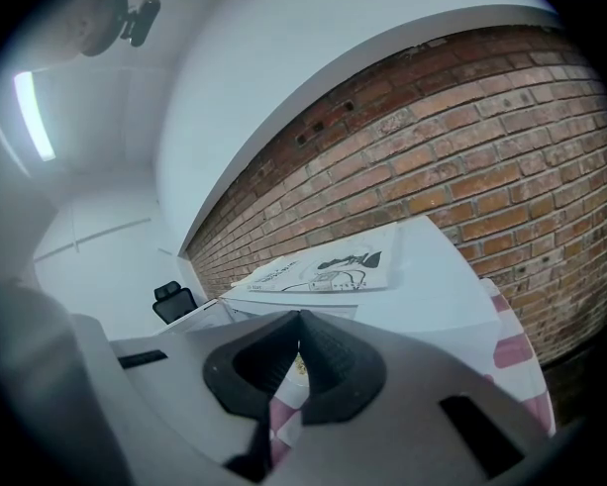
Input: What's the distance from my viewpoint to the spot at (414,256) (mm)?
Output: 137 millimeters
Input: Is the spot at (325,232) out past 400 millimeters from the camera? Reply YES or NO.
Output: YES
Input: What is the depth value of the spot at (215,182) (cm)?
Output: 60.3 centimeters
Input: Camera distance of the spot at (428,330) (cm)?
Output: 6.3 centimeters
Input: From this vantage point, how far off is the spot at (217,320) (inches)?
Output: 11.9 inches
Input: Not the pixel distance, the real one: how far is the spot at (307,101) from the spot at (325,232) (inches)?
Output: 17.1 inches
